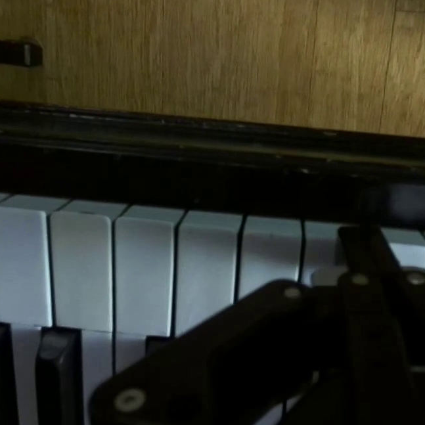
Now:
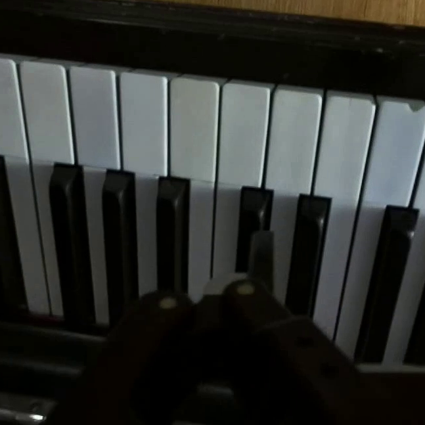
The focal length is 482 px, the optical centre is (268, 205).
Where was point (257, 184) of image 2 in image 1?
[166, 333]
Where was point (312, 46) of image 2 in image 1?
[226, 167]
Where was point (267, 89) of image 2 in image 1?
[170, 221]
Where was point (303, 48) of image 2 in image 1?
[215, 169]
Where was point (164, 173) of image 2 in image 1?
[48, 322]
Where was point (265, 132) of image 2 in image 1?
[171, 271]
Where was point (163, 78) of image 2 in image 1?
[40, 212]
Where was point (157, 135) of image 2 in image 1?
[37, 278]
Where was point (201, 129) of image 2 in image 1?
[92, 269]
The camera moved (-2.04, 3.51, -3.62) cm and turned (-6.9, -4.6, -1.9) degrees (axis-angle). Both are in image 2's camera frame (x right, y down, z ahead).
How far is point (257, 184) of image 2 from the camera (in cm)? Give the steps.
In image 1: (166, 333)
Lens distortion: small
Corrected for the turn = (166, 333) rotated by (6.9, 4.6, 1.9) degrees = (205, 269)
Shift in y = 269 − 184 = 85 px
Pixels from centre = 269 − 205 = 64 px
Depth = (focal length × move down − pixels from centre × move ahead) ÷ shift = (482 × 3.51 − 64 × (-3.62)) ÷ 85 = (1691.82 − (-231.68)) ÷ 85 = 1923.5 ÷ 85 = 22.6 cm
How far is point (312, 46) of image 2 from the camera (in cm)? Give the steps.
In image 1: (226, 167)
Lens distortion: small
Corrected for the turn = (226, 167) rotated by (6.9, 4.6, 1.9) degrees = (267, 107)
Shift in y = 107 − 46 = 61 px
Pixels from centre = 107 − 205 = -98 px
Depth = (focal length × move down − pixels from centre × move ahead) ÷ shift = (482 × 3.51 − (-98) × (-3.62)) ÷ 61 = (1691.82 − 354.76) ÷ 61 = 1337.06 ÷ 61 = 21.9 cm
